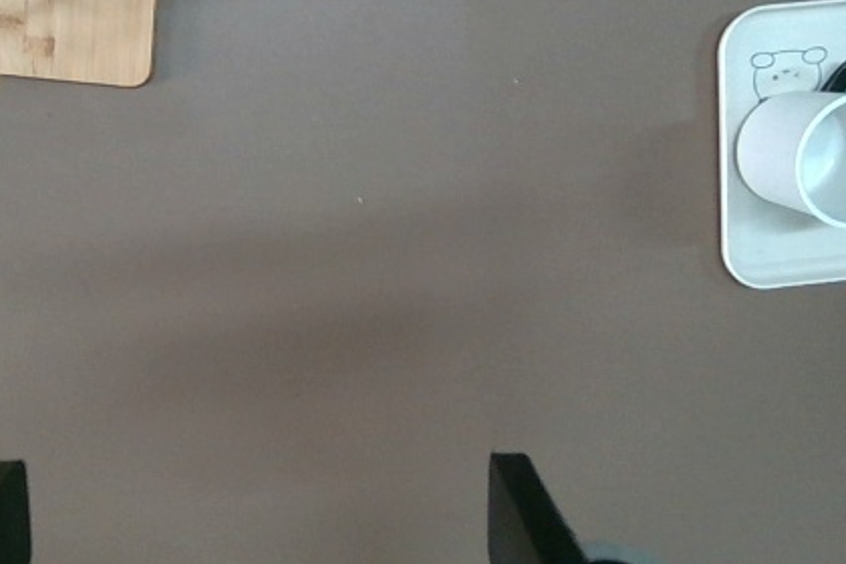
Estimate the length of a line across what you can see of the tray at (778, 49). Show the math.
Physical size ≈ 21.8 cm
Edge pixels: (833, 0), (838, 280)
Size in pixels = √((838 − 833)² + (280 − 0)²) = 280 px
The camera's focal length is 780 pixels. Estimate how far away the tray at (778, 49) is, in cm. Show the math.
Distance from the camera = focal length × physical size / size in pixels = 780 × 21.8 / 280 = 60.7 cm
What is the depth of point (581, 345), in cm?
61.9
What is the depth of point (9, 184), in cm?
58.6
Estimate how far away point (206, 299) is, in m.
0.604
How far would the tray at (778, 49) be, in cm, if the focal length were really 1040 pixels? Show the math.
Distance from the camera = focal length × physical size / size in pixels = 1040 × 21.8 / 280 = 81.0 cm
